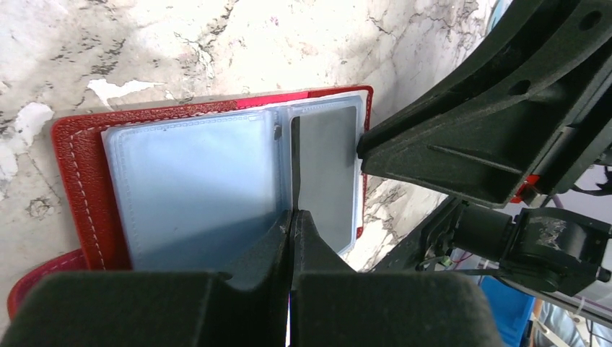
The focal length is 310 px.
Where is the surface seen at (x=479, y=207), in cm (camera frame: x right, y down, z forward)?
(21.5, 3.8, 39.3)

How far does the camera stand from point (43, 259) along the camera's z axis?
9.2cm

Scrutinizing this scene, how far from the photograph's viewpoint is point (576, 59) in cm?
12.8

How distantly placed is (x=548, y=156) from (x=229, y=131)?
6.15 inches

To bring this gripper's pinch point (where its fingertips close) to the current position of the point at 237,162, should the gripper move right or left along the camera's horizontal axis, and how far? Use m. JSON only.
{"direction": "left", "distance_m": 0.021}

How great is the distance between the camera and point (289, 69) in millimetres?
143

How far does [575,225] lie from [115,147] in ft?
1.35

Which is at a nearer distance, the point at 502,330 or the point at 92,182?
the point at 92,182

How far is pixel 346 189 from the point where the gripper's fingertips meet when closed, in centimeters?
4.7

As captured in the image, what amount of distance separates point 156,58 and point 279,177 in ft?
0.22

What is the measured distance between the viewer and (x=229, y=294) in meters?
0.04

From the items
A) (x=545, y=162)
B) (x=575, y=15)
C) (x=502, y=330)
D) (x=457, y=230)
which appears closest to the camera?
(x=575, y=15)

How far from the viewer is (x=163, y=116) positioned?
10.5cm

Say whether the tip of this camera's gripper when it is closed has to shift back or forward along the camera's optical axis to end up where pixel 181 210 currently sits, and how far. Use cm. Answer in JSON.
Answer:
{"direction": "back", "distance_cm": 3.9}

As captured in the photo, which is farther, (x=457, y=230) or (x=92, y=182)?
(x=457, y=230)

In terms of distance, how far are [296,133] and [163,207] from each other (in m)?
0.06

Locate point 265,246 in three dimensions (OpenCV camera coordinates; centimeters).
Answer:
(-1.4, 2.1, 9.7)

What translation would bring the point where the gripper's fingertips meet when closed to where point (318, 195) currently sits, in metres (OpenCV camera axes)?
(0.012, -0.009, 0.015)

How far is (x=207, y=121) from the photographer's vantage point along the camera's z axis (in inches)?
4.36

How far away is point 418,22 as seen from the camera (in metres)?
0.22

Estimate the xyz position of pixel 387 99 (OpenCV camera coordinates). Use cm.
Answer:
(5.4, -5.3, 21.4)

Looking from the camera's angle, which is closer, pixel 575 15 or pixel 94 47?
pixel 94 47

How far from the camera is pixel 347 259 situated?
0.24m

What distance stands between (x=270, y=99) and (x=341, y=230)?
9.1 centimetres

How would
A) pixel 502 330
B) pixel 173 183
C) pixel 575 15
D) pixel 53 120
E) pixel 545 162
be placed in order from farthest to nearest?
1. pixel 502 330
2. pixel 545 162
3. pixel 575 15
4. pixel 173 183
5. pixel 53 120

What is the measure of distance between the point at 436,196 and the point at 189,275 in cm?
35.5

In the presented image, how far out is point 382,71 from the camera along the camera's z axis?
201mm
